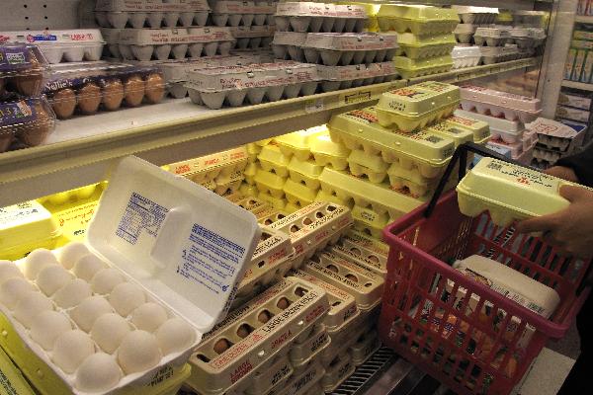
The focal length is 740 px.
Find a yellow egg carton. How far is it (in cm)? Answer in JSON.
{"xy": [509, 192], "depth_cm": 100.7}
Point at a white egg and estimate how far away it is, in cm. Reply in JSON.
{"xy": [98, 373], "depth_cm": 76.5}
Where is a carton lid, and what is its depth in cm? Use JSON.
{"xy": [174, 239], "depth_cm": 91.2}
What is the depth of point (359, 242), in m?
1.33
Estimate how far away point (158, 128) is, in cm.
98.8
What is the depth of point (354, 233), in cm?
134.9
